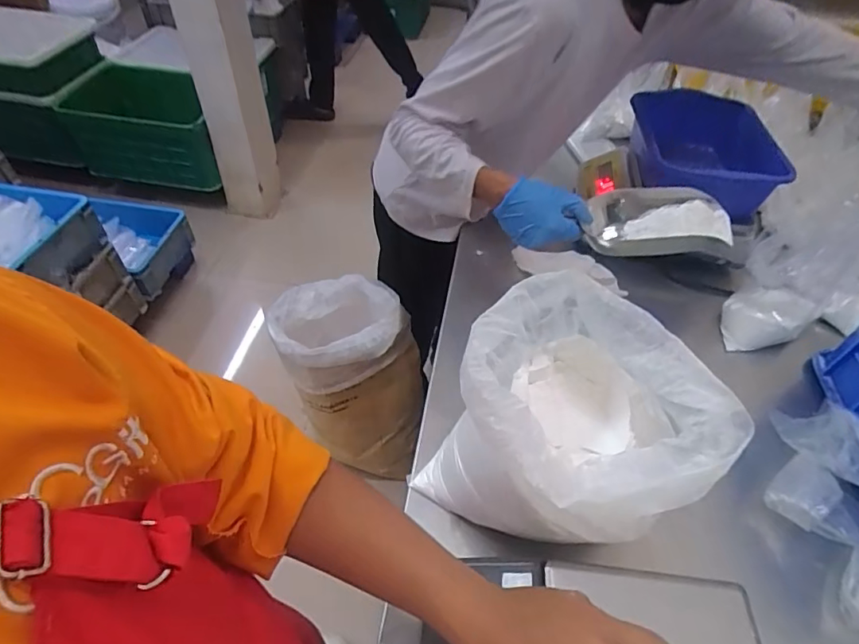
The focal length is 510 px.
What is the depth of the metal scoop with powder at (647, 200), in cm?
67.6
